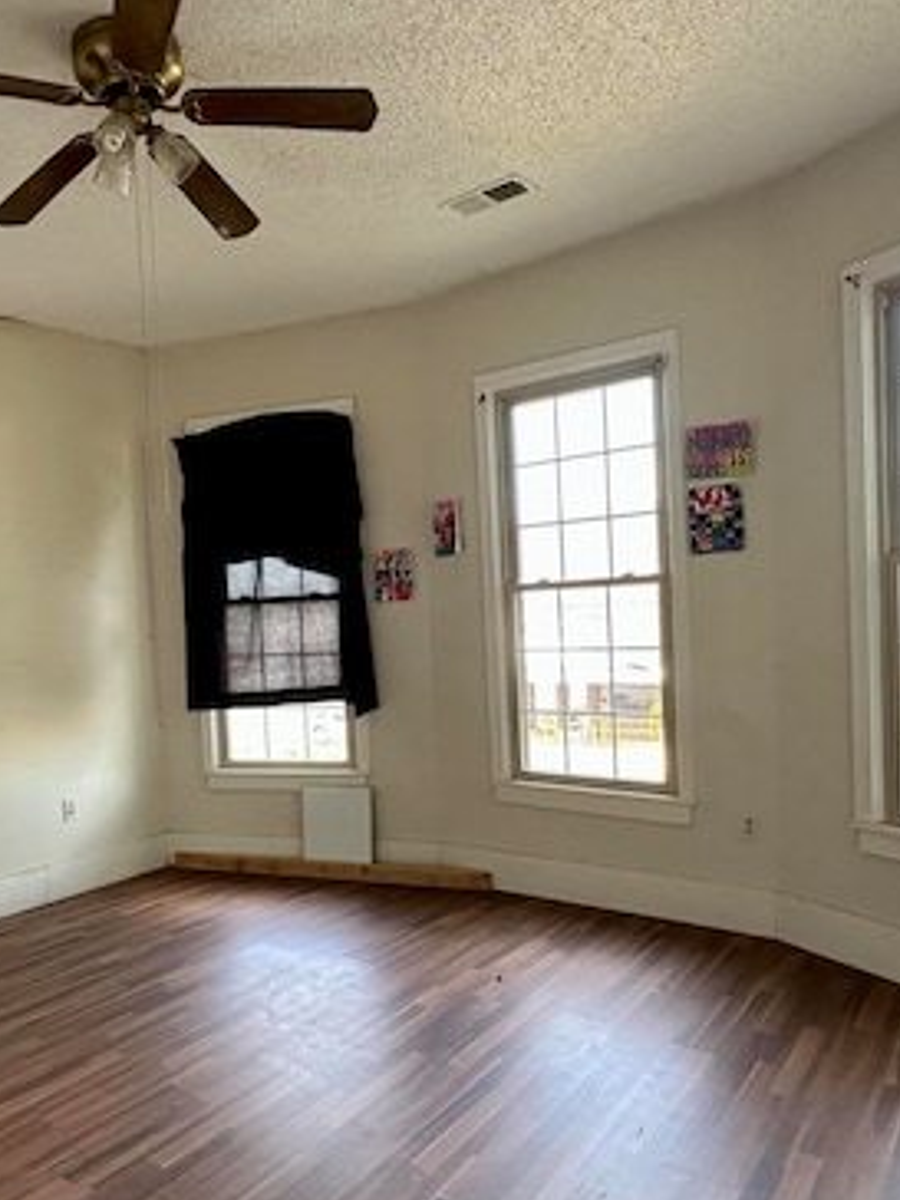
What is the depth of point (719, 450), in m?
3.338
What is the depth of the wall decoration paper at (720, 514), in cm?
337.7
